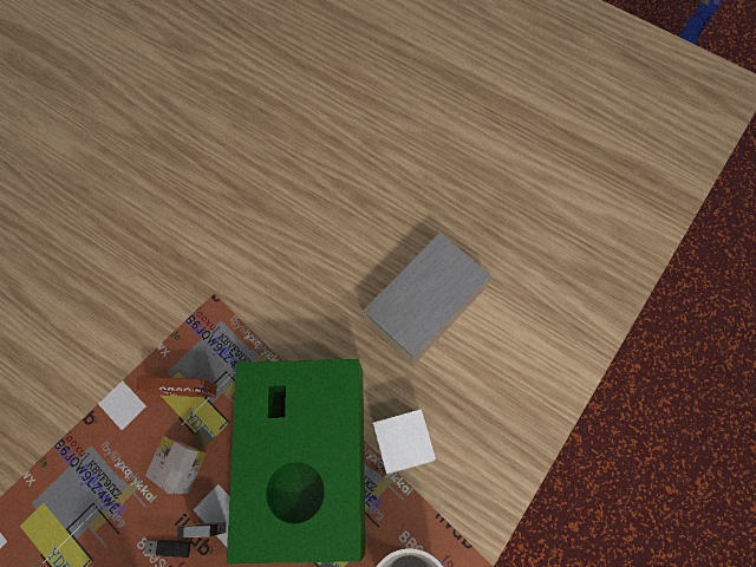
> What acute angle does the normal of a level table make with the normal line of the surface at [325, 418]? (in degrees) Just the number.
0
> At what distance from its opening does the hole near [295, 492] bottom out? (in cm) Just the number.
3.4
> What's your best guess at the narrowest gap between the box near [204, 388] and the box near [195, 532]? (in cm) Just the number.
12.4
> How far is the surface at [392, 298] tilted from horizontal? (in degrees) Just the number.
0
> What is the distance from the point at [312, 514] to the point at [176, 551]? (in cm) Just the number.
14.3
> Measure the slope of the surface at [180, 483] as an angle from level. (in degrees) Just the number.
89
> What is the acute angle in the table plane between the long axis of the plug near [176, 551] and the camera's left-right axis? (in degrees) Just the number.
3
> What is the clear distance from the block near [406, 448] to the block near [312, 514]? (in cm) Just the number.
1.2
